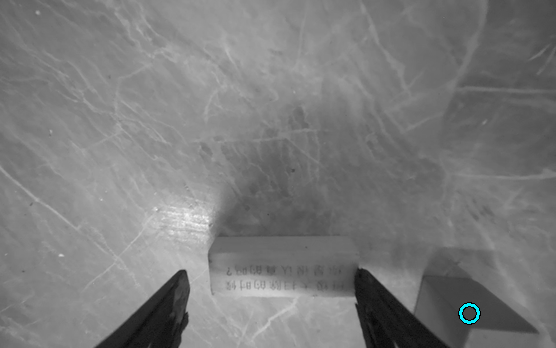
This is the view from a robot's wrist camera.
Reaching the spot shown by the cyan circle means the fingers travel 0.093 metres right, 0.010 metres down and 0.010 metres back.
